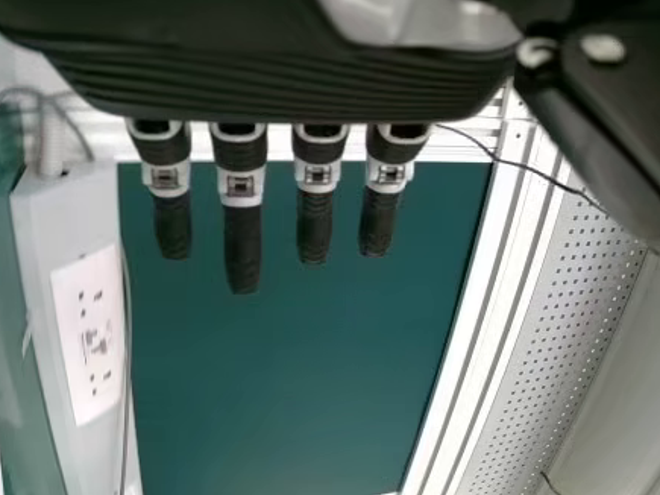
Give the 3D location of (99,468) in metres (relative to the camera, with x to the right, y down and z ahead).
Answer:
(-0.256, 0.249, 0.618)

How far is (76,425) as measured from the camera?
0.56m

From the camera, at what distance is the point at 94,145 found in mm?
522

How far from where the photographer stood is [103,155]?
530 mm

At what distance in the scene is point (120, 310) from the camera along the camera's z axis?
56.4 cm

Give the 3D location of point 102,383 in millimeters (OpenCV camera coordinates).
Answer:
(-227, 137, 570)

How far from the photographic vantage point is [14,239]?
0.46 meters

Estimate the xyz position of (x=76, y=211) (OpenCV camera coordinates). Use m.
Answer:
(-0.221, -0.031, 0.499)

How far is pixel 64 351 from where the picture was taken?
521mm

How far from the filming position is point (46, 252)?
0.48 m

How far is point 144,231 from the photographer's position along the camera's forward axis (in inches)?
22.61

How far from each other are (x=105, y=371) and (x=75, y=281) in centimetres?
10.9

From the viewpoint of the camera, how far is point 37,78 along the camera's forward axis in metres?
0.43
